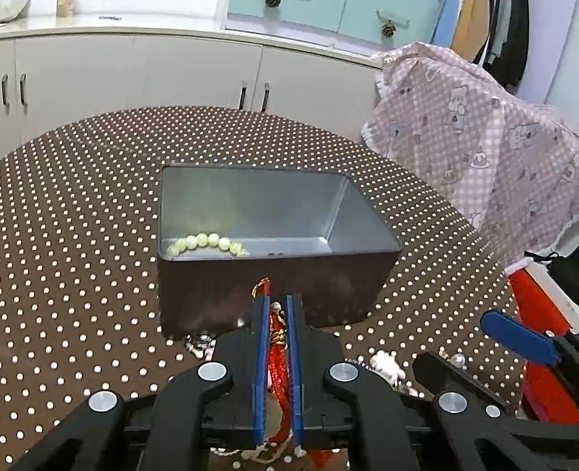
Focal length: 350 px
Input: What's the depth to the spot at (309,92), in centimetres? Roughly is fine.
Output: About 101 cm.
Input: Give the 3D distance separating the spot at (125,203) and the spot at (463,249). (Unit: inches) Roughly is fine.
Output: Roughly 13 in.
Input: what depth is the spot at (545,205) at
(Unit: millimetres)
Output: 903 mm or so.
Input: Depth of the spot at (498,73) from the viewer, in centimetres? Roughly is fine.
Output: I'd estimate 112 cm.
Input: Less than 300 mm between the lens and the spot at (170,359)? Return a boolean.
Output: True
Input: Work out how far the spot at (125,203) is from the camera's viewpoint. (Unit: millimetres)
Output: Around 283 mm.
